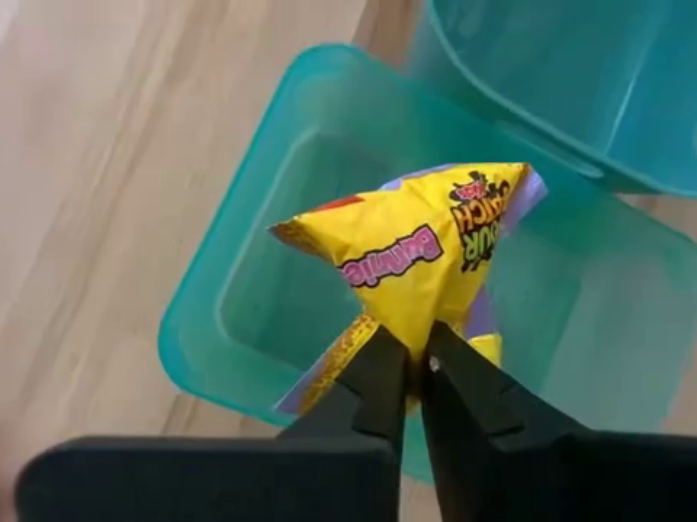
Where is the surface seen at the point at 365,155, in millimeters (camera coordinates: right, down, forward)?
(8, -50, 225)

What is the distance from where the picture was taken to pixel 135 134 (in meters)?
0.211

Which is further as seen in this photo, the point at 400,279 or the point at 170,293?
the point at 170,293

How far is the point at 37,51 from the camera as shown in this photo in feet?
0.672

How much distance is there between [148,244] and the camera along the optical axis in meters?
0.211

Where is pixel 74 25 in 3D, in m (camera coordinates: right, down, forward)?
(-0.118, -0.102, 0.207)

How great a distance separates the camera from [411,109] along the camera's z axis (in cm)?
20.5

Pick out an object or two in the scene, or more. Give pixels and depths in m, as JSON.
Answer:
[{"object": "yellow candy packet", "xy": [420, 248], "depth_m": 0.096}]

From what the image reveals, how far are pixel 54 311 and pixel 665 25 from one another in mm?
327

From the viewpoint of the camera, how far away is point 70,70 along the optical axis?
8.14 inches

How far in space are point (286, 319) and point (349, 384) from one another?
149mm

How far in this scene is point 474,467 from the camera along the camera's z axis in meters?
0.063

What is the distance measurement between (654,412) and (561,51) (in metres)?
0.201

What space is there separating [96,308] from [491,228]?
0.178 meters

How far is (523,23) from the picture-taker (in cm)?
23.7

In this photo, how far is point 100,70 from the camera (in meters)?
0.209

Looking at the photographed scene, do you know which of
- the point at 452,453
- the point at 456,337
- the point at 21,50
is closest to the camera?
the point at 452,453

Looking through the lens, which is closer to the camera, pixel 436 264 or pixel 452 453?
pixel 452 453
